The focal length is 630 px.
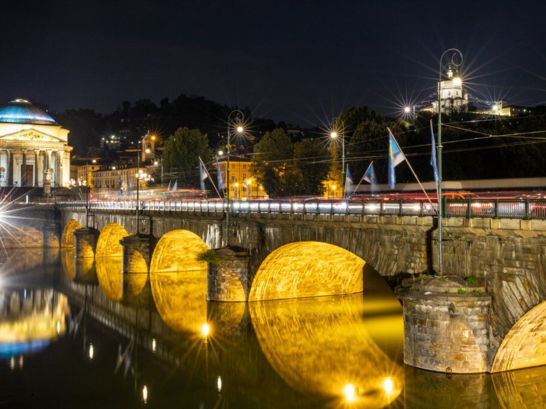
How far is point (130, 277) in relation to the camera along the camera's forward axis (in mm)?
46705

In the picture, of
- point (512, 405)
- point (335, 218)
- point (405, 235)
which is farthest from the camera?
point (335, 218)

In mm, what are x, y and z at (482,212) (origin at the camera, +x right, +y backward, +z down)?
(6344, -19086, 235)

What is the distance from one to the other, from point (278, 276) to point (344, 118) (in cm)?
3298

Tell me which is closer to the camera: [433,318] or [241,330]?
[433,318]

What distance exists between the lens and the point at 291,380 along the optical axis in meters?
22.5

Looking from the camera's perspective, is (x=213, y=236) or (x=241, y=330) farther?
(x=213, y=236)

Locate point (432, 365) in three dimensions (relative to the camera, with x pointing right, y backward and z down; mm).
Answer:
(4754, -18823, 4797)

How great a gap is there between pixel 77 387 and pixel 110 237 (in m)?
42.0

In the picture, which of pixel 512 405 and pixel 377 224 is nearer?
pixel 512 405

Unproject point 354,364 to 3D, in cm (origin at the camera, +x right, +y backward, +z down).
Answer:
(311, -2416, 609)

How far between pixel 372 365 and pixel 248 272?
36.9 ft

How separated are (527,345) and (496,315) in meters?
2.05

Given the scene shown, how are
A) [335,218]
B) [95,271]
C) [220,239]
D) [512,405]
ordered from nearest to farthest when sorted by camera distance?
[512,405] → [335,218] → [220,239] → [95,271]

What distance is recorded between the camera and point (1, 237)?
252 feet

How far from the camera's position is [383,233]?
23.1 metres

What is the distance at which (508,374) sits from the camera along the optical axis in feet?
62.4

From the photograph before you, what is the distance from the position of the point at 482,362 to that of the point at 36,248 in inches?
2678

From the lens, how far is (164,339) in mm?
28801

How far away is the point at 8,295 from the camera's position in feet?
136

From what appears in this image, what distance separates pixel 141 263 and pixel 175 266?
285cm

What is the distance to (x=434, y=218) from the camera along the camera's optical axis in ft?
67.6

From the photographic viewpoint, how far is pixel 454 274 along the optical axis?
19663 millimetres
